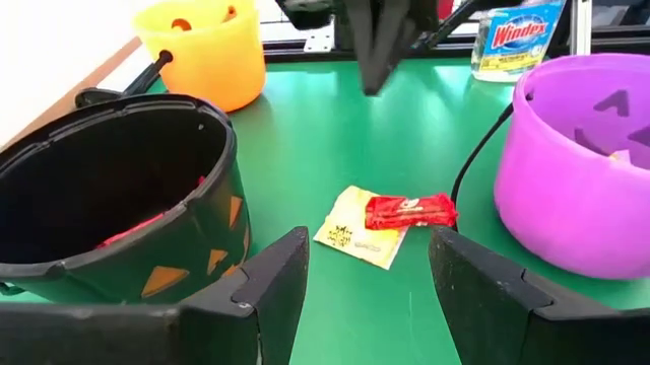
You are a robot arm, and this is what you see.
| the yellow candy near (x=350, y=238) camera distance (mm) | 323 |
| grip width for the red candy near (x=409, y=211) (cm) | 2.8 |
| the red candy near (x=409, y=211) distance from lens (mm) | 329 |
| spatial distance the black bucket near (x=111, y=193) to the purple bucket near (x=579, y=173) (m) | 0.381 |
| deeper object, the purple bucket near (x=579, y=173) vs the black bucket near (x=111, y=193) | black bucket |
